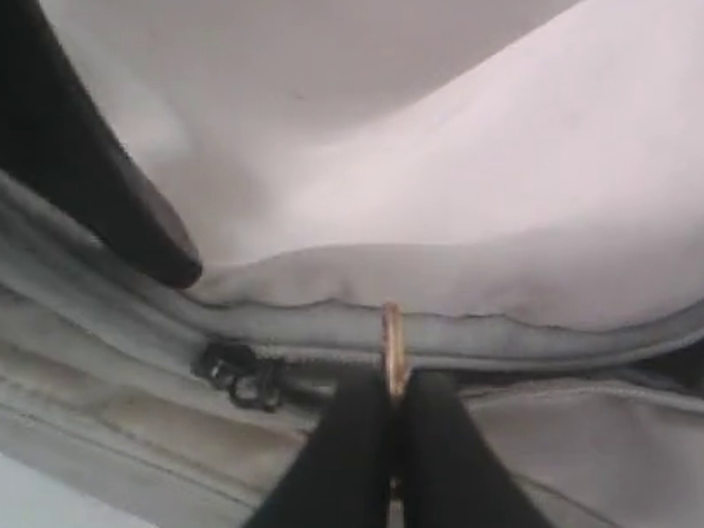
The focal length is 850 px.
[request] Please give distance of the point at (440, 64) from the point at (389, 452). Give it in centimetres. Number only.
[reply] 24.0
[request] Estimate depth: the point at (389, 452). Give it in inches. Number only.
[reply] 3.9
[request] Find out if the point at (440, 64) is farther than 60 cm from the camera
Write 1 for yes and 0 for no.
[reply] 0
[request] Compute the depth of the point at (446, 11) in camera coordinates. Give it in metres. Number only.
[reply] 0.317
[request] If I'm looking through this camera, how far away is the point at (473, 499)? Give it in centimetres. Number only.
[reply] 8.5
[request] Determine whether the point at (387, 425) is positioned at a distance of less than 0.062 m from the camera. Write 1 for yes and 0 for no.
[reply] 0
